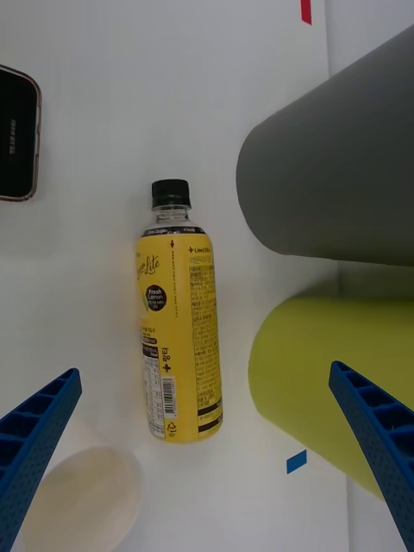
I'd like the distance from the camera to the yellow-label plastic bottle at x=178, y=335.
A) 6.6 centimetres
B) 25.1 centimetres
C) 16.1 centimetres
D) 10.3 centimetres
B
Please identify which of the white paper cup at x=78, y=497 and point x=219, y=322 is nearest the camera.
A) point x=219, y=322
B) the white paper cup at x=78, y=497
B
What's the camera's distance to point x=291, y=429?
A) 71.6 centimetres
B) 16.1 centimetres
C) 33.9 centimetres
C
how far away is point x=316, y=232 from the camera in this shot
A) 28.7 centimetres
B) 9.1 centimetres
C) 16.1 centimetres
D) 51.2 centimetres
A
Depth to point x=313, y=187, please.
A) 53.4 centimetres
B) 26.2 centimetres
B
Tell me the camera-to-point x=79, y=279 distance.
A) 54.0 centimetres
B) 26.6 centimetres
B
